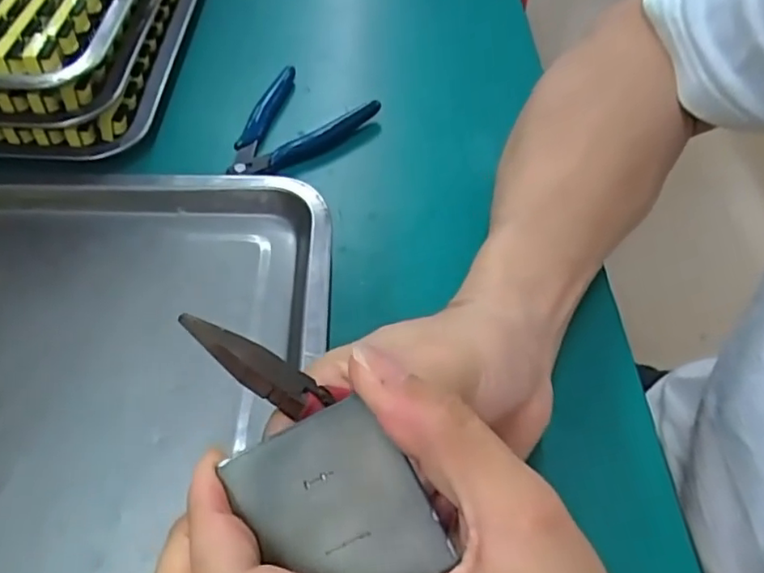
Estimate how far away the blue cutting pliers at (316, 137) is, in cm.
40.7
